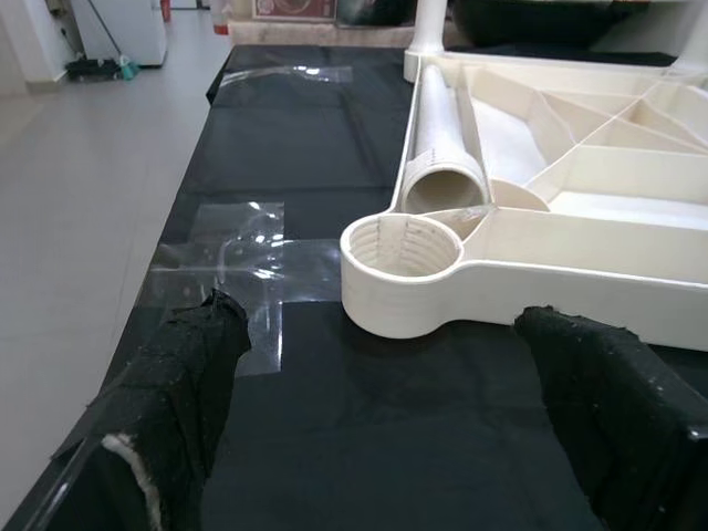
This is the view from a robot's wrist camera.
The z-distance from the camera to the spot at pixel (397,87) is 53.9 centimeters.
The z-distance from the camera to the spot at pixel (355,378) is 18.0 centimeters.
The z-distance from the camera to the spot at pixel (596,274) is 18.3 centimeters.
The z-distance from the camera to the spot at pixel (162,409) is 6.3 centimeters.
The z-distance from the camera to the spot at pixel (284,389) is 17.4 centimeters.
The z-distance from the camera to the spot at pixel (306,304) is 21.4 centimeters.
